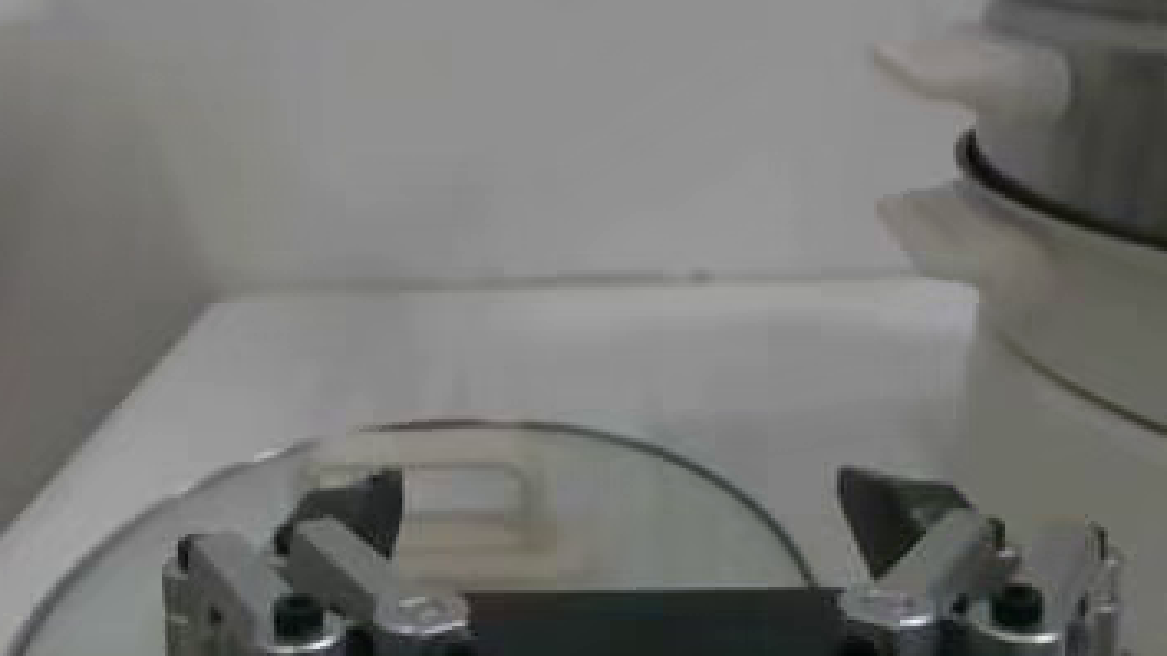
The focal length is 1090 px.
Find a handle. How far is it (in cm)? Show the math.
Pixel: (964, 67)
Edges: (903, 46), (1069, 99)
Apparent span = √((1069 - 903)² + (99 - 46)²) = 174 px
Real span ≈ 5.8 cm
Distance = focal length · real span / apparent span = 1090 · 5.8 / 174 = 36.3 cm
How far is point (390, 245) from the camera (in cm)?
71.8
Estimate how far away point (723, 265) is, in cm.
71.7
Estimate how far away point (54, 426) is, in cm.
76.1
